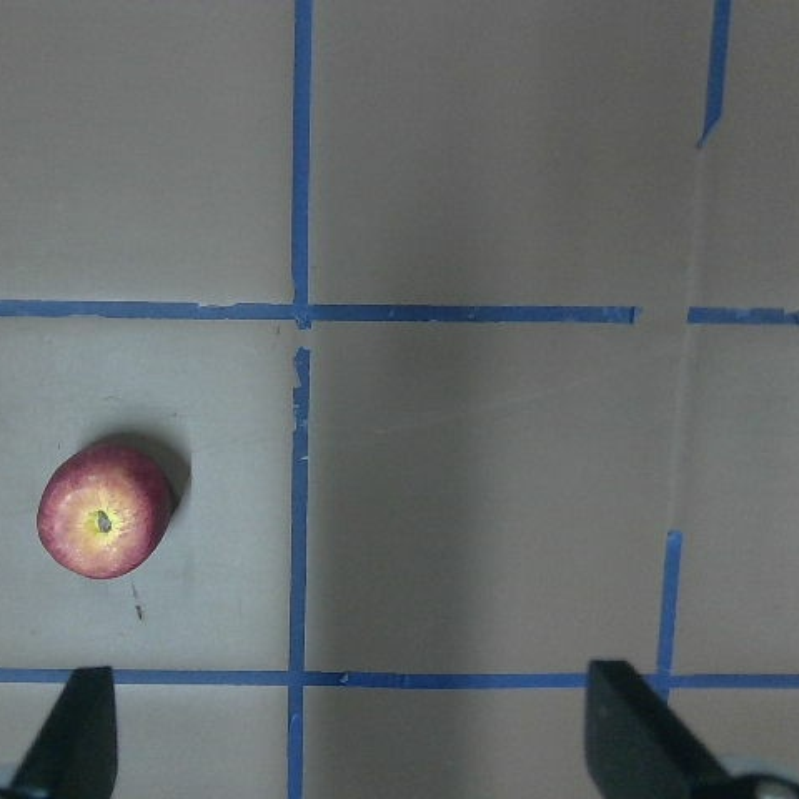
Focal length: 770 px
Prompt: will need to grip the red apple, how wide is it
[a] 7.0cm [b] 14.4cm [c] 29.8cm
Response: a

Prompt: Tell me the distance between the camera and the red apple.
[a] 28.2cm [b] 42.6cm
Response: b

